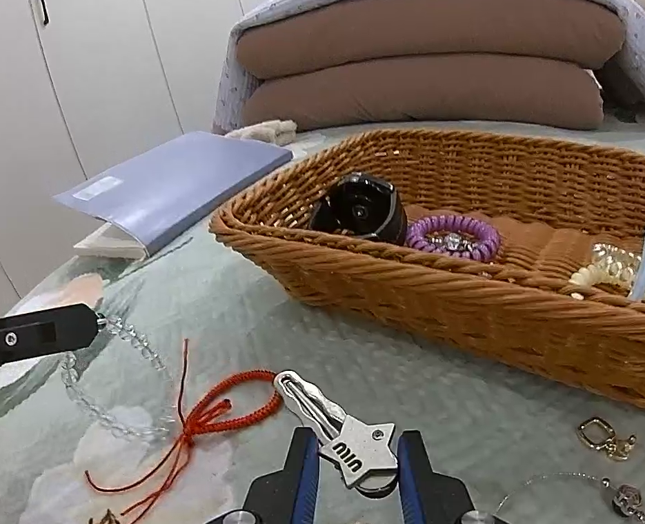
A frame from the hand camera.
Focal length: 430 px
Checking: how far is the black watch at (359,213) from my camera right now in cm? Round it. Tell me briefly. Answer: The distance from the camera to the black watch at (359,213) is 27cm.
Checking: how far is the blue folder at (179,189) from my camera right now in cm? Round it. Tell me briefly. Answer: The distance from the camera to the blue folder at (179,189) is 47cm.
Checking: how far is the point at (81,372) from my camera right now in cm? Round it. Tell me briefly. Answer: The distance from the camera to the point at (81,372) is 25cm.
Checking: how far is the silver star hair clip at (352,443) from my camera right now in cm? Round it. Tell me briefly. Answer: The distance from the camera to the silver star hair clip at (352,443) is 11cm.
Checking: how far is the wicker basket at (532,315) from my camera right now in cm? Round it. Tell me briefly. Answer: The distance from the camera to the wicker basket at (532,315) is 12cm.
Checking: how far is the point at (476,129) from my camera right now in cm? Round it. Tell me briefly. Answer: The distance from the camera to the point at (476,129) is 55cm.
